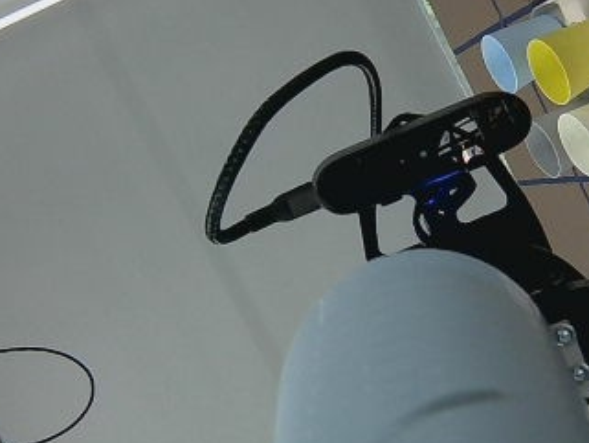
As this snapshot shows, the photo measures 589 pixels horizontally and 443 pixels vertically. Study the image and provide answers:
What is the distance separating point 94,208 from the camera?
2.41m

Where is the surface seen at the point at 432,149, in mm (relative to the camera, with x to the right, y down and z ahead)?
(52, -27, 321)

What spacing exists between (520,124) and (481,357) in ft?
0.65

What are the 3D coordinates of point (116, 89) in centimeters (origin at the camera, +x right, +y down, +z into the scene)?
(-47.8, -35.7, 238.2)

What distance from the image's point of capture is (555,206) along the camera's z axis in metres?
1.30

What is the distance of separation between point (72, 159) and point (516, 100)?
2.18 metres

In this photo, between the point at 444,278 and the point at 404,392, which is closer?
the point at 404,392

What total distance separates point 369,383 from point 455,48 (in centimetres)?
127.7

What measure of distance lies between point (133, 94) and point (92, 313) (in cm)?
61.3

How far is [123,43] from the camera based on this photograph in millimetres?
2372

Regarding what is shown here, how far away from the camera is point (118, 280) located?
2433 millimetres

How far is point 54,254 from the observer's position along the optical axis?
241.1 cm

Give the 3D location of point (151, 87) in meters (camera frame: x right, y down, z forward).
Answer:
(-0.387, -0.365, 2.390)

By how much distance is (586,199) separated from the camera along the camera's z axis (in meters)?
1.17

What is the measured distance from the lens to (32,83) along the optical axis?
236.1cm

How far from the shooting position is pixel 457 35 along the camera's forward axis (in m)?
1.32

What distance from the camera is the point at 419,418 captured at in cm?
12.5

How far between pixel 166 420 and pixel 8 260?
62.0 centimetres

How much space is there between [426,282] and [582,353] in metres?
0.10
